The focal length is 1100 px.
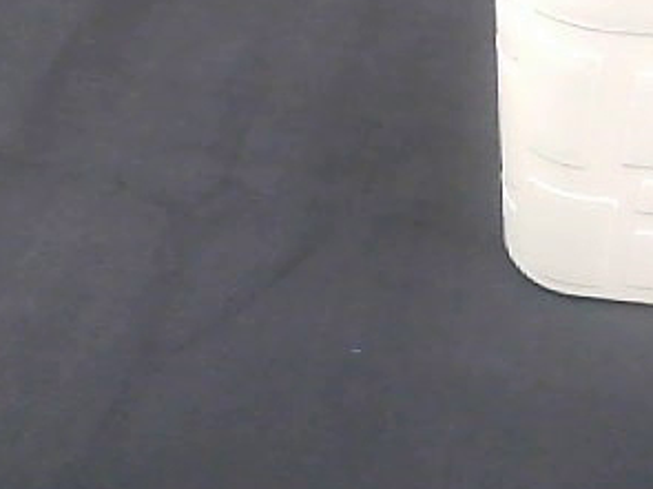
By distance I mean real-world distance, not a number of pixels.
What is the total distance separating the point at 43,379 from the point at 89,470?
0.161 ft

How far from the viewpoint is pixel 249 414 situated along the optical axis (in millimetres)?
428

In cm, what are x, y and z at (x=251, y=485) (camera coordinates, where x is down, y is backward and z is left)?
(8.9, -40.8, 2.8)

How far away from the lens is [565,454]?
1.327ft

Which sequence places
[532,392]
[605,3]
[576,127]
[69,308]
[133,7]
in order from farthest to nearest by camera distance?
[133,7], [69,308], [532,392], [576,127], [605,3]

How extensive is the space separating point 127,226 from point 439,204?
0.456ft

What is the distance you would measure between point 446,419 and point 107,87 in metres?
0.26

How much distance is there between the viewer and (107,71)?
0.57m

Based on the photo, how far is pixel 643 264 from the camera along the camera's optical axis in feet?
1.39

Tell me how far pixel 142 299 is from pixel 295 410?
8.8cm

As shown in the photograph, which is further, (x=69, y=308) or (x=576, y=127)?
(x=69, y=308)

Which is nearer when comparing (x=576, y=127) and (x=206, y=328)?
(x=576, y=127)

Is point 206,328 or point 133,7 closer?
point 206,328

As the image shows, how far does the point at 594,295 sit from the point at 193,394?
6.55 inches

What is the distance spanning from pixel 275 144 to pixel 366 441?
0.555 feet

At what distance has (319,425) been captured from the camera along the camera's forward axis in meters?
0.42

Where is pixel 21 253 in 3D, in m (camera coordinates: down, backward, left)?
(0.004, -0.494, 0.132)

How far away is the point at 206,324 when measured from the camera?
18.11 inches

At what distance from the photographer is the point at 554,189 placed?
0.40 meters

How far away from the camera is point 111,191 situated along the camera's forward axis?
51.5 centimetres

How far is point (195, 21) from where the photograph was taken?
0.59 meters

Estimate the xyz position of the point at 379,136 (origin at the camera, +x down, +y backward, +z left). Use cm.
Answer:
(-5.1, -52.7, -2.5)

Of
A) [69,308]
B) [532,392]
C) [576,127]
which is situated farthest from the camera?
[69,308]
